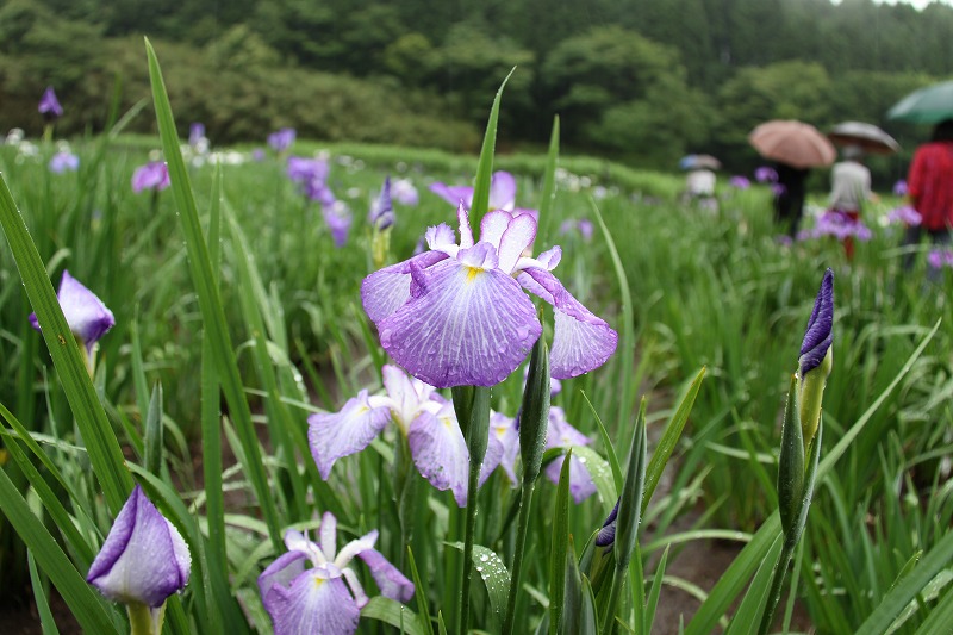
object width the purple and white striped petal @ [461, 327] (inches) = 3.2
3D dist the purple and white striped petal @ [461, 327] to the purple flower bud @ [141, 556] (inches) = 8.1
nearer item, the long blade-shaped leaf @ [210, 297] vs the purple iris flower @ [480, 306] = purple iris flower
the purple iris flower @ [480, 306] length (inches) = 5.5
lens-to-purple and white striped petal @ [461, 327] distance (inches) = 21.4
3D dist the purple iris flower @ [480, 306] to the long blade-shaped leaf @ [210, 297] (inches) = 11.1
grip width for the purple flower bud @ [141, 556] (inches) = 1.9
